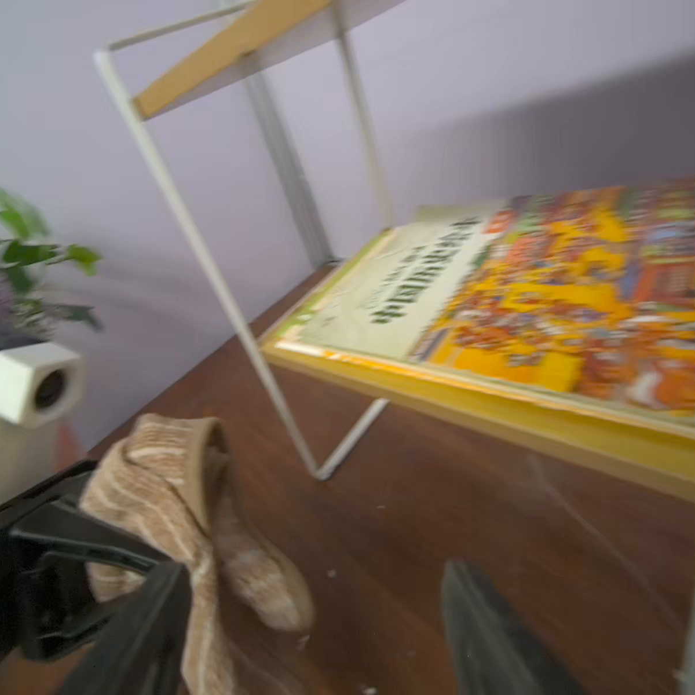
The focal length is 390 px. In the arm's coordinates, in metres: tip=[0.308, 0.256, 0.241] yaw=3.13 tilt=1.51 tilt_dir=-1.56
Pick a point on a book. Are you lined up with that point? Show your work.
Book: at (574, 288)
Where the gripper would land if lowered vertically: (358, 681)
Error right in the picture ≈ 0.143 m
Error up in the picture ≈ 0.138 m
Picture right, in the arm's axes = (cos(yaw), sin(yaw)) = (cos(3.13), sin(3.13)) = (-1.000, 0.012)
Picture up, in the arm's axes = (-sin(yaw), cos(yaw)) = (-0.012, -1.000)
Move = error right · picture right + error up · picture up = 0.143 · (-1.000, 0.012) + 0.138 · (-0.012, -1.000) = (-0.145, -0.136) m
Goal = tip + move = (0.308, 0.256) + (-0.145, -0.136) = (0.163, 0.120) m
Length of the move = √((-0.145)² + (-0.136)²) = 0.199 m
Lined up (within 0.02 m)? 0.199 ≥ 0.02, so no
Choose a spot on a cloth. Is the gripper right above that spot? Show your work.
Cloth: at (174, 499)
Where the gripper would land if lowered vertically: (358, 681)
Error right in the picture ≈ -0.069 m
Error up in the picture ≈ 0.061 m
Picture right, in the arm's axes = (cos(yaw), sin(yaw)) = (cos(3.13), sin(3.13)) = (-1.000, 0.012)
Picture up, in the arm's axes = (-sin(yaw), cos(yaw)) = (-0.012, -1.000)
Move = error right · picture right + error up · picture up = -0.069 · (-1.000, 0.012) + 0.061 · (-0.012, -1.000) = (0.068, -0.062) m
Goal = tip + move = (0.308, 0.256) + (0.068, -0.062) = (0.376, 0.194) m
Length of the move = √(0.068² + (-0.062)²) = 0.092 m
Lined up (within 0.02 m)? 0.092 ≥ 0.02, so no
